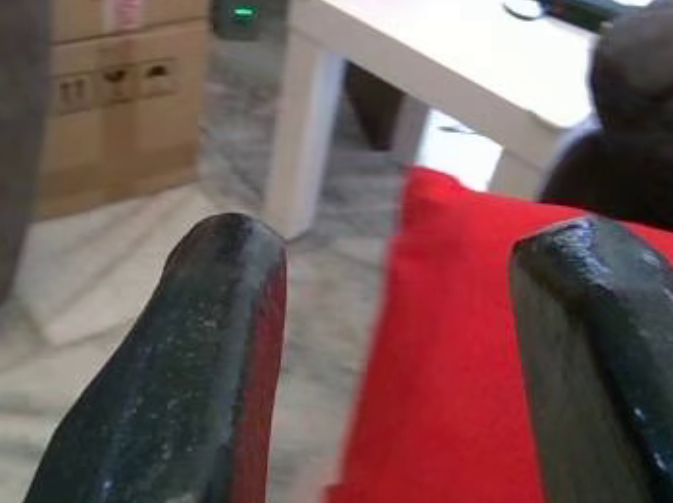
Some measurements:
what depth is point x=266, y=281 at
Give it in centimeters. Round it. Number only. 8
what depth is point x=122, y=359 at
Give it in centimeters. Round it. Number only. 7
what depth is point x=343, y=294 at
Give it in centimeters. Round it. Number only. 95
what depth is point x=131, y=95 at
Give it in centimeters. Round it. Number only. 91
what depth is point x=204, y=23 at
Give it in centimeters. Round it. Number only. 92
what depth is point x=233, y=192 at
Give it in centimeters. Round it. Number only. 106
